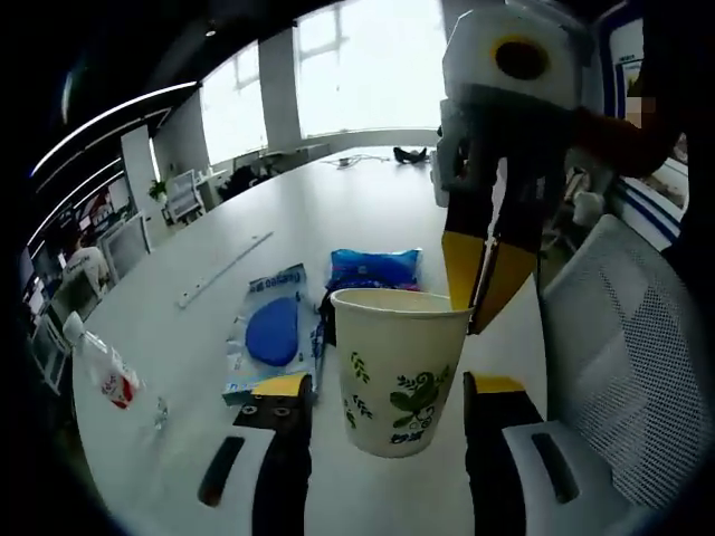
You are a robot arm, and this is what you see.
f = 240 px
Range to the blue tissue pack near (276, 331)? 10.6 inches
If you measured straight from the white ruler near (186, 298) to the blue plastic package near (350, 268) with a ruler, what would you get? 13.8 inches
